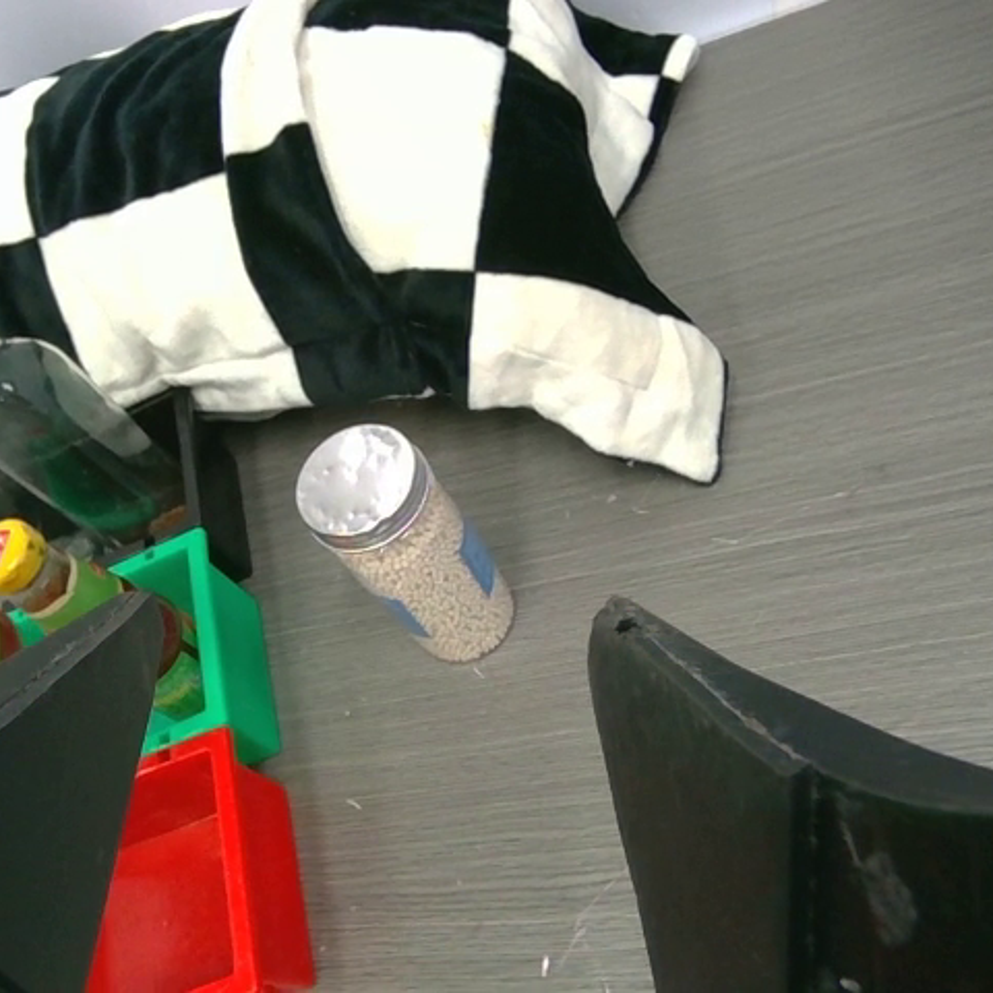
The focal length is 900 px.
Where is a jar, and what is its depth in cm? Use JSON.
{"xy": [379, 512], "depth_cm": 36.9}
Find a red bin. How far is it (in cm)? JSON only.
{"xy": [203, 915], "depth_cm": 46.6}
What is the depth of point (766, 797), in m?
0.082
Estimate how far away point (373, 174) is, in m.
0.455
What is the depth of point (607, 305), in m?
0.448
